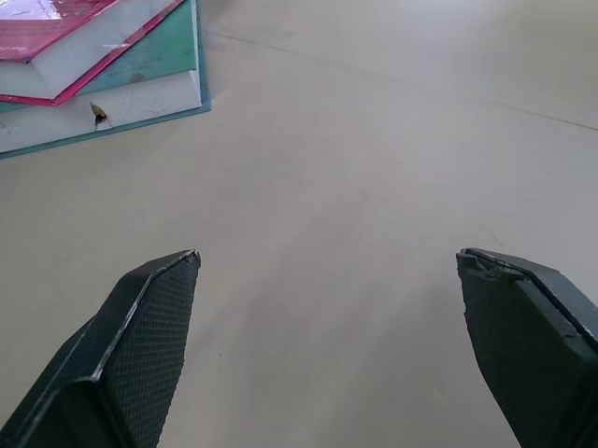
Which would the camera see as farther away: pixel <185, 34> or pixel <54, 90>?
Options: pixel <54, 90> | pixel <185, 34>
pixel <185, 34>
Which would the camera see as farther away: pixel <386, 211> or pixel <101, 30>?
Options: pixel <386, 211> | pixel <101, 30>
pixel <101, 30>
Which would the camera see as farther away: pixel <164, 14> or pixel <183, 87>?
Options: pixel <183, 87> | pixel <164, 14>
pixel <164, 14>
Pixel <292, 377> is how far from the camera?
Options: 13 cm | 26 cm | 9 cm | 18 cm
13 cm
